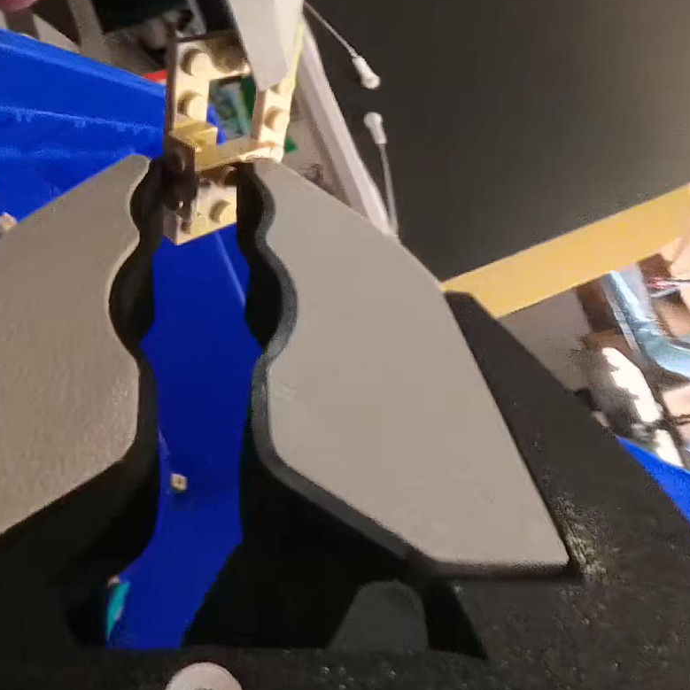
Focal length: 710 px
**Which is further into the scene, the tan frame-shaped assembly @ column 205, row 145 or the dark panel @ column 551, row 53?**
The dark panel.

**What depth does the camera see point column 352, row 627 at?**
64 mm.

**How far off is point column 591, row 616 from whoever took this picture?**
71 mm.

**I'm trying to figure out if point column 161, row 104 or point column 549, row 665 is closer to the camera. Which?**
Point column 549, row 665.

